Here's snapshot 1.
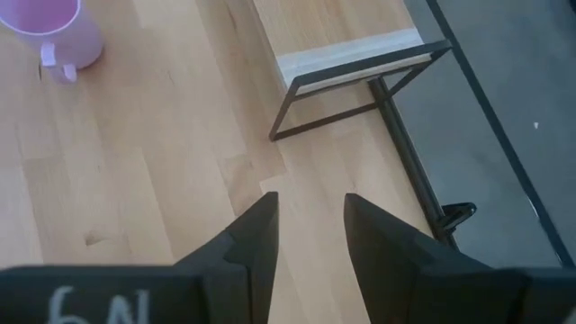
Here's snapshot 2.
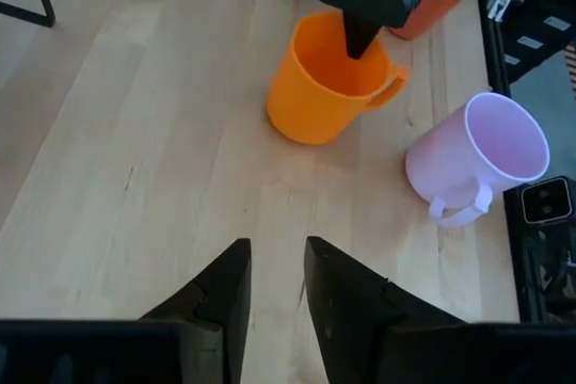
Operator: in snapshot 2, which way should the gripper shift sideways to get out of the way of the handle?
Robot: left
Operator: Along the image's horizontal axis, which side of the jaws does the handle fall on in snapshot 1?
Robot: left
